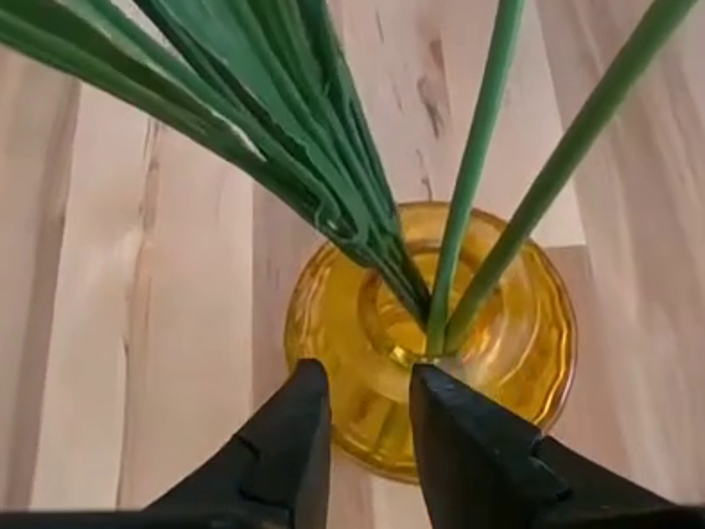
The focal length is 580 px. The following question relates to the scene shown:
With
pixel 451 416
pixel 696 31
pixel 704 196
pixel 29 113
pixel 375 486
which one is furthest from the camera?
pixel 29 113

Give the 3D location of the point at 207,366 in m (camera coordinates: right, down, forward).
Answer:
(-0.058, 0.041, 0.228)

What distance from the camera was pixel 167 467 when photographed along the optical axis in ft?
0.706

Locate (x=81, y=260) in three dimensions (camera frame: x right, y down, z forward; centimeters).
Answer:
(-12.1, -0.2, 25.3)

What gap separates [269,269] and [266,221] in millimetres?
23

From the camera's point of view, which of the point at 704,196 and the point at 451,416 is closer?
the point at 451,416

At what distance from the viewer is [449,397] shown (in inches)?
3.46

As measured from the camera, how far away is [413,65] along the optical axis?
10.62 inches

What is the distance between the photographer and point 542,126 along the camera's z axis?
250 mm

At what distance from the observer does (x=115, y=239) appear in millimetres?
255

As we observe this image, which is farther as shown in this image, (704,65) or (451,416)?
(704,65)

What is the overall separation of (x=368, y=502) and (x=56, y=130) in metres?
0.229

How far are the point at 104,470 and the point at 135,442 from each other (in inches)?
0.62

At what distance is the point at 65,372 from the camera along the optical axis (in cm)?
23.4

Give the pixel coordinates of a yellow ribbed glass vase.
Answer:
(526, 348)

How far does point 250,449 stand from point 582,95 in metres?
0.234

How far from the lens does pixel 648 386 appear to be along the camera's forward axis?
0.207 m

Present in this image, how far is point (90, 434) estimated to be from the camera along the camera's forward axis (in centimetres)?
22.3
